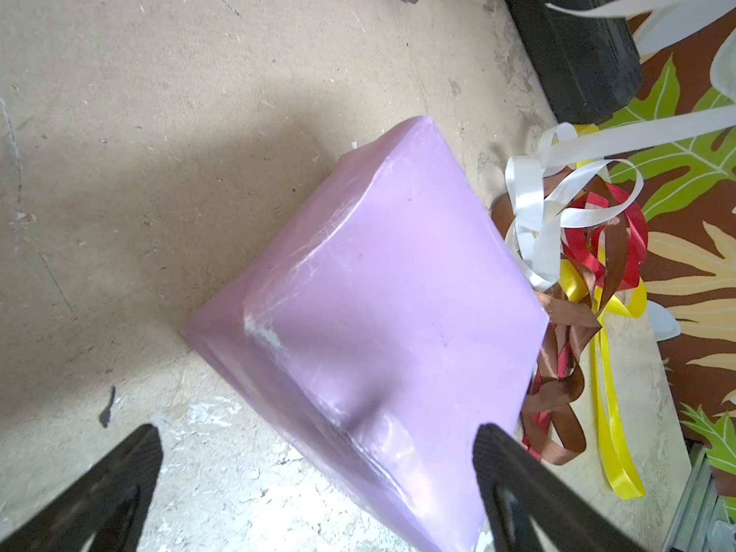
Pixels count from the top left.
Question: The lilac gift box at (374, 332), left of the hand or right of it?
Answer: right

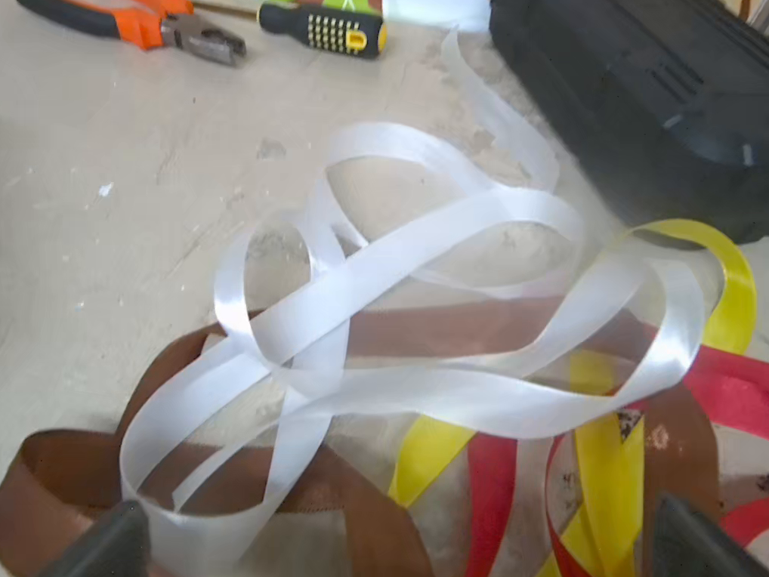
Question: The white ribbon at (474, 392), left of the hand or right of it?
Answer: right

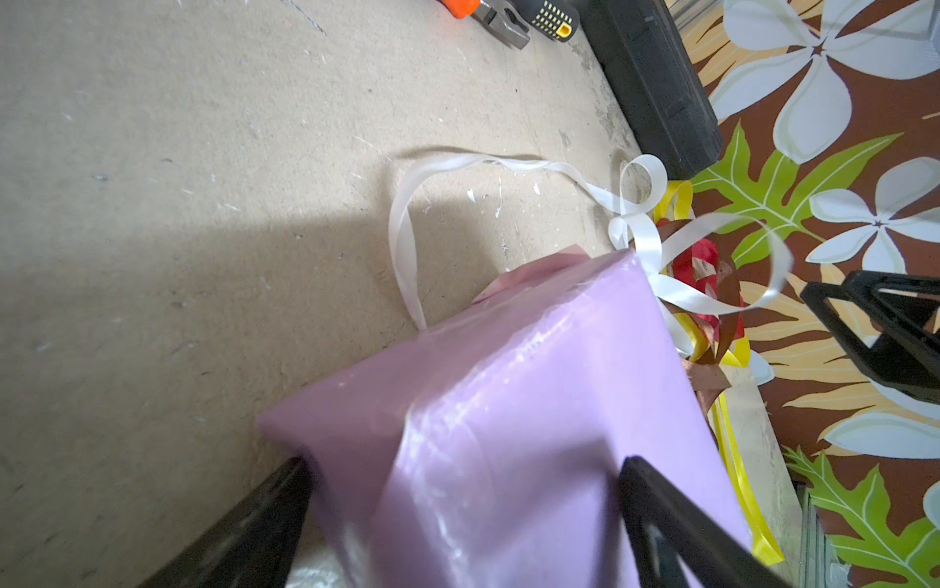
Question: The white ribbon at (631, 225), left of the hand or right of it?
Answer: right

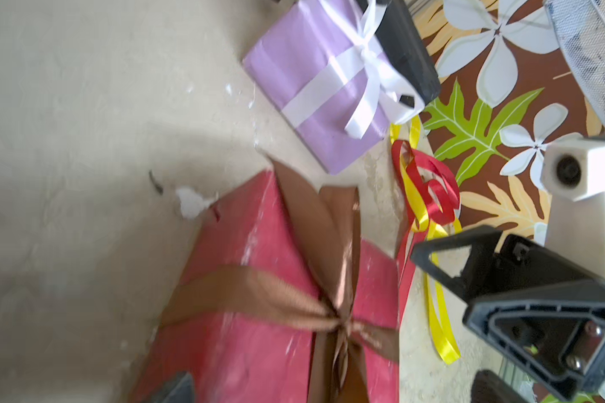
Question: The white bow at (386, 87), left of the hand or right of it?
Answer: right

